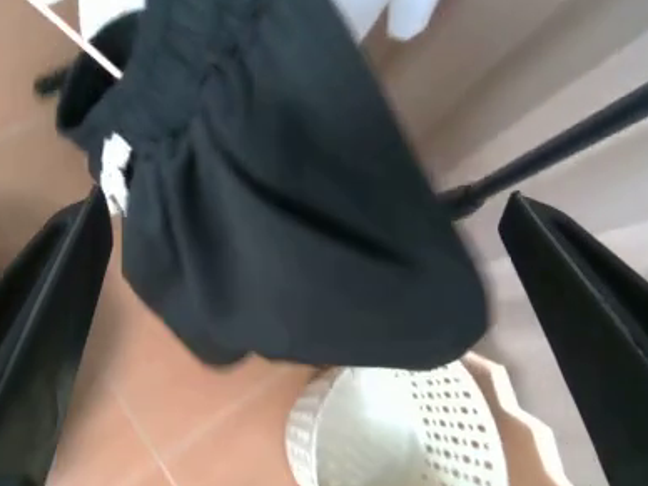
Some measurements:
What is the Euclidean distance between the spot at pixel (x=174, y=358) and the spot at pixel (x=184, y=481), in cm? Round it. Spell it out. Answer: Twenty-six centimetres.
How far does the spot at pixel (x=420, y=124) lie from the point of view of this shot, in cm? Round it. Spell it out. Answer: One hundred nine centimetres.
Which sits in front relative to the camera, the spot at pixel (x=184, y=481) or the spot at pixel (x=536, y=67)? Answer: The spot at pixel (x=536, y=67).
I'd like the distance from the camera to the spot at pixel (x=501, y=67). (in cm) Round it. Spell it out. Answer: Eighty-four centimetres.
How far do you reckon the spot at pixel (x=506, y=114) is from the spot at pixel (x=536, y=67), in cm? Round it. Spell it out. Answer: Ten centimetres.
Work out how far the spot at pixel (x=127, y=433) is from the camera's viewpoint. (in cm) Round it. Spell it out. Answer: One hundred twelve centimetres.
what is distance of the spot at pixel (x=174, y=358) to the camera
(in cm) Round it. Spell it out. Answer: One hundred eighteen centimetres.
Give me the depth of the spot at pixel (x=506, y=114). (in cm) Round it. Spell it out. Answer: Eighty-seven centimetres.
